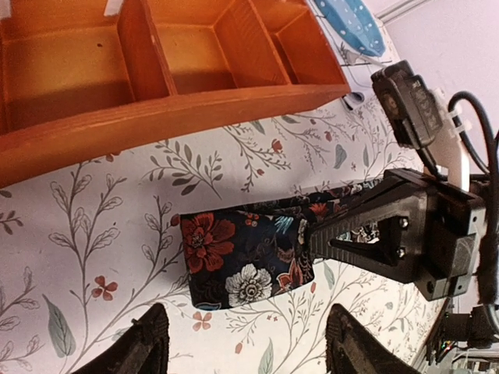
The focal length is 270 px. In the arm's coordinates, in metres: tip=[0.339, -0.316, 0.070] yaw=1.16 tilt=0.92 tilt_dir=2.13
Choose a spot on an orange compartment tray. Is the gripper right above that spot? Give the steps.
Orange compartment tray: pixel (96, 85)
Going straight down, the gripper lands at: (211, 305)
Gap right in the image ≈ -0.067 m
Gap up in the image ≈ 0.117 m
Image right, in the arm's axes = (cos(yaw), sin(yaw)) = (cos(1.16), sin(1.16)) = (0.399, 0.917)
Image up, in the arm's axes = (-sin(yaw), cos(yaw)) = (-0.917, 0.399)
Move = gap right × image right + gap up × image up = -0.067 × (0.399, 0.917) + 0.117 × (-0.917, 0.399) = (-0.134, -0.015) m
Goal = tip + move = (0.339, -0.316) + (-0.134, -0.015) = (0.205, -0.331) m
Distance to move = √((-0.134)² + (-0.015)²) = 0.135 m
Lined up (within 0.02 m)? 0.135 ≥ 0.02, so no
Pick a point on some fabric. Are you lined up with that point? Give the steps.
Fabric: pixel (246, 253)
Going straight down, the gripper lands at: (211, 305)
Gap right in the image ≈ 0.015 m
Gap up in the image ≈ 0.025 m
Image right, in the arm's axes = (cos(yaw), sin(yaw)) = (cos(1.16), sin(1.16)) = (0.399, 0.917)
Image up, in the arm's axes = (-sin(yaw), cos(yaw)) = (-0.917, 0.399)
Move = gap right × image right + gap up × image up = 0.015 × (0.399, 0.917) + 0.025 × (-0.917, 0.399) = (-0.017, 0.024) m
Goal = tip + move = (0.339, -0.316) + (-0.017, 0.024) = (0.322, -0.292) m
Distance to move = √((-0.017)² + 0.024²) = 0.029 m
Lined up (within 0.02 m)? 0.029 ≥ 0.02, so no
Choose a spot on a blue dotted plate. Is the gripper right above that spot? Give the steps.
Blue dotted plate: pixel (347, 25)
Going straight down, the gripper lands at: (211, 305)
Gap right in the image ≈ 0.200 m
Gap up in the image ≈ 0.328 m
Image right, in the arm's axes = (cos(yaw), sin(yaw)) = (cos(1.16), sin(1.16)) = (0.399, 0.917)
Image up, in the arm's axes = (-sin(yaw), cos(yaw)) = (-0.917, 0.399)
Move = gap right × image right + gap up × image up = 0.200 × (0.399, 0.917) + 0.328 × (-0.917, 0.399) = (-0.221, 0.314) m
Goal = tip + move = (0.339, -0.316) + (-0.221, 0.314) = (0.118, -0.002) m
Distance to move = √((-0.221)² + 0.314²) = 0.384 m
Lined up (within 0.02 m)? 0.384 ≥ 0.02, so no
